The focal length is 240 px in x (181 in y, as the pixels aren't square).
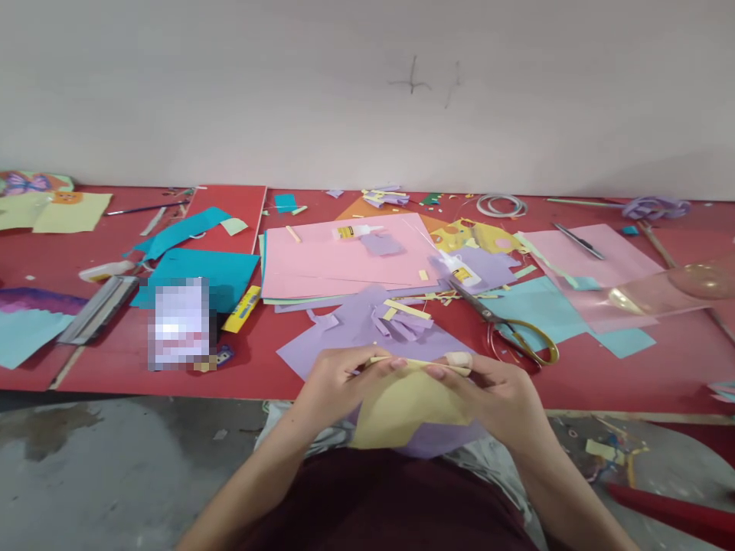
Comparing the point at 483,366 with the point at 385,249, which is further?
the point at 385,249

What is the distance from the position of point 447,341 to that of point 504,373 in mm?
152

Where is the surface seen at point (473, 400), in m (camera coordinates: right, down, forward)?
(0.090, 0.141, 0.213)

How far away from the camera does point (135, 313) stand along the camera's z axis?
36.8 cm

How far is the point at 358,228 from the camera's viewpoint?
45.8 cm

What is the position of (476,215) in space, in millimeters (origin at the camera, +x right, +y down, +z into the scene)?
(235, -172, 533)

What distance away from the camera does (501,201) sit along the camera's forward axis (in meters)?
0.560

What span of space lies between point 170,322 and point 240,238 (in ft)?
0.755

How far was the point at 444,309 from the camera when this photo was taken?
1.325 feet

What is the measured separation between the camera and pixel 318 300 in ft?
1.286

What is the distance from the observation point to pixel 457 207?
21.47 inches

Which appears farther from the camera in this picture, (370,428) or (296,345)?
(296,345)

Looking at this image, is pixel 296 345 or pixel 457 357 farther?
pixel 296 345

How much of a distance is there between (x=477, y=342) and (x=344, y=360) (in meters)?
0.241

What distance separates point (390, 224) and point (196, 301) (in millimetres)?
380

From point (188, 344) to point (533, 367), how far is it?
48.9 centimetres

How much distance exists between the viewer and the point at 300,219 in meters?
0.502

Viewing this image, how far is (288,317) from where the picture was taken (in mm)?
378

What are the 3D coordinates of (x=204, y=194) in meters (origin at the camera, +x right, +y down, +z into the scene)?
(-0.361, -0.240, 0.509)

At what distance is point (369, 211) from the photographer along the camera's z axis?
0.514 meters

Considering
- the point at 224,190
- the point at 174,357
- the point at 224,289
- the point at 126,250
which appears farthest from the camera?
the point at 224,190

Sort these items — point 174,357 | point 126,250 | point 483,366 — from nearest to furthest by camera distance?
point 483,366, point 174,357, point 126,250

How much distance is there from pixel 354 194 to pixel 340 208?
6.4cm
